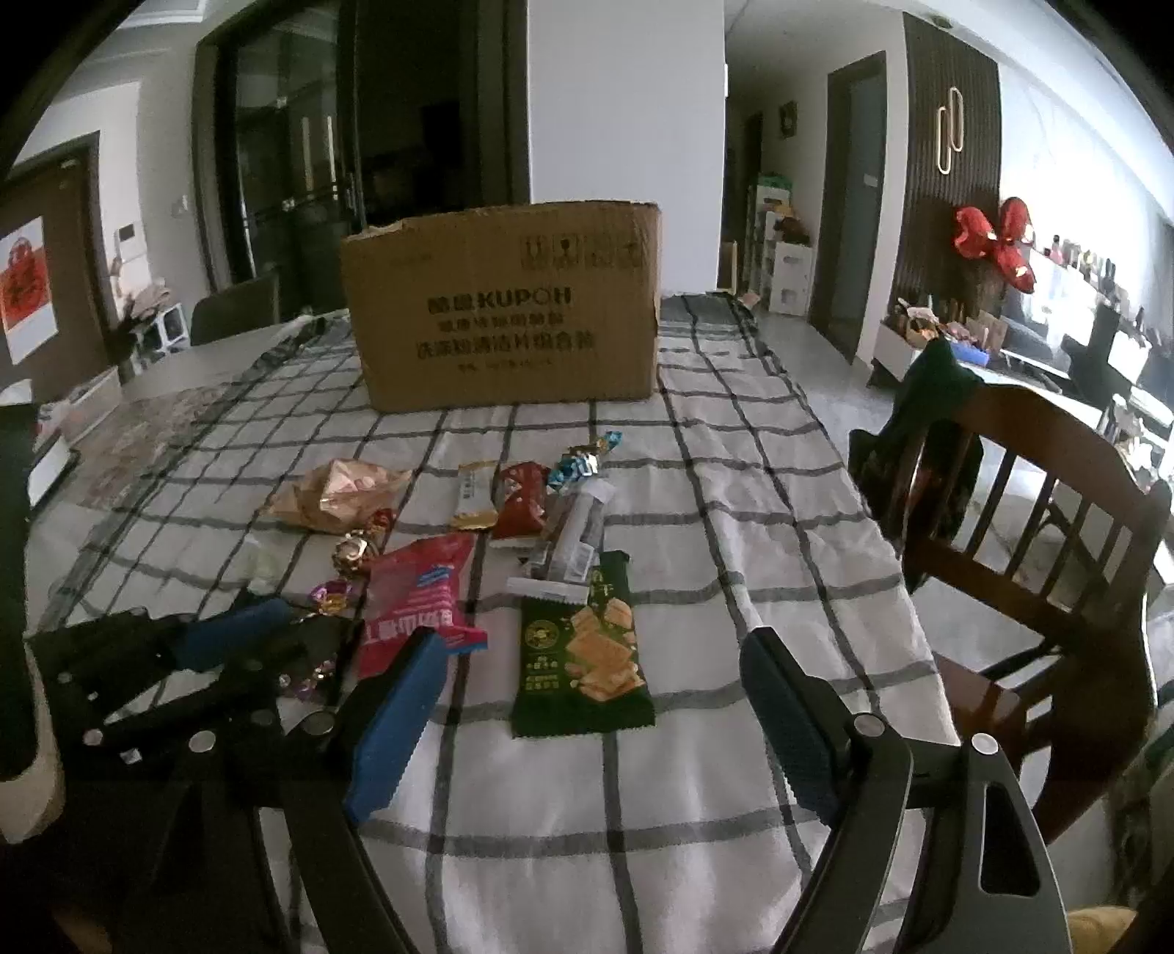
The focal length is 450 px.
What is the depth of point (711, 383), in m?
0.37
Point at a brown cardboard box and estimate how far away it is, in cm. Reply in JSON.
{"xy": [507, 303], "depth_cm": 28.6}
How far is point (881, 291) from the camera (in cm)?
189.2
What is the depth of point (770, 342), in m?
2.58
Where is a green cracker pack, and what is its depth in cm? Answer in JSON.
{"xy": [580, 680], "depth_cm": 16.0}
